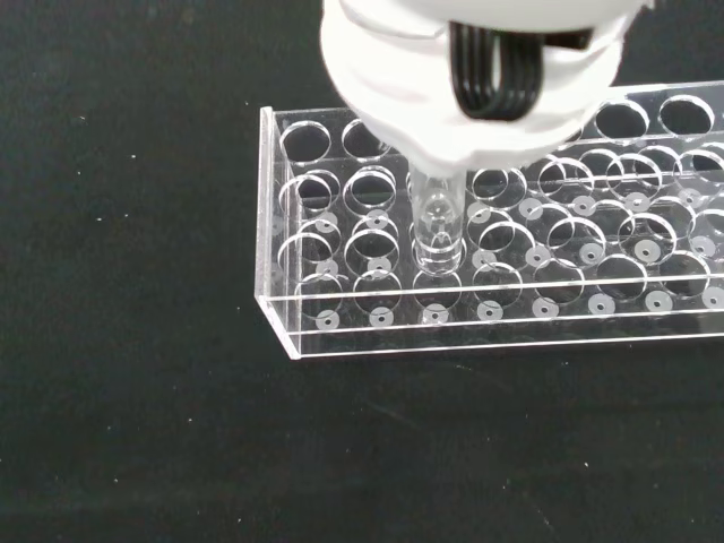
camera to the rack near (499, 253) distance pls 30.2 cm.
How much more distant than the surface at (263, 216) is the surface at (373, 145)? 9.2 cm.
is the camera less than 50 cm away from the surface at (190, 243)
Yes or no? Yes.
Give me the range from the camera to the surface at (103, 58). 37.8 cm.
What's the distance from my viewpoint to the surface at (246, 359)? 30.4 cm.
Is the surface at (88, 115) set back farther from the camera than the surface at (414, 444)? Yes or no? Yes.
